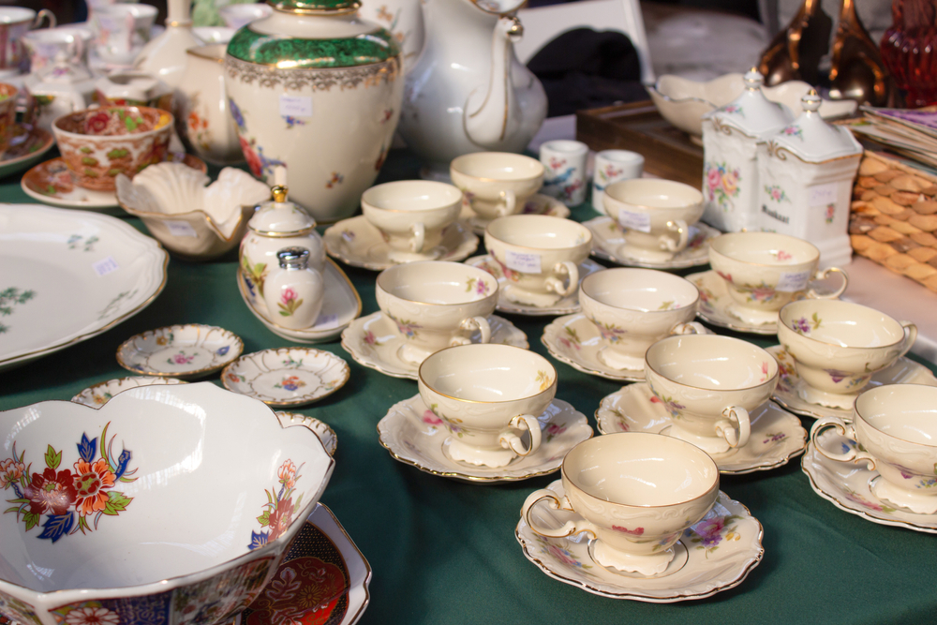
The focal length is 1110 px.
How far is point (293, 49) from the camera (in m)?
0.991
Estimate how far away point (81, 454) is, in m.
0.621
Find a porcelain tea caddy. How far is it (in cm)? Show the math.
Location: (810, 182)
Edge pixels: (802, 97), (821, 266)
Span in pixels = sqrt((821 - 802)^2 + (266 - 97)^2) = 170 px
Real span: about 15.1 cm
Distance from the camera = focal length * real span / span in pixels = 1110 * 15.1 / 170 = 98.6 cm
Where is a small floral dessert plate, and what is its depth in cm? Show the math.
Location: (683, 577)
Edge pixels: (524, 555), (764, 553)
Span in pixels = sqrt((764 - 524)^2 + (555 - 553)^2) = 240 px
Real span: about 13.3 cm
Distance from the camera = focal length * real span / span in pixels = 1110 * 13.3 / 240 = 61.5 cm
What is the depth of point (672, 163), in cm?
121.7
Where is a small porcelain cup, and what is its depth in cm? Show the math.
Location: (632, 498)
Edge pixels: (521, 516), (718, 483)
Span in pixels = sqrt((718 - 521)^2 + (516 - 483)^2) = 200 px
Real span: about 11.2 cm
Distance from the camera = focal length * real span / span in pixels = 1110 * 11.2 / 200 = 62.2 cm
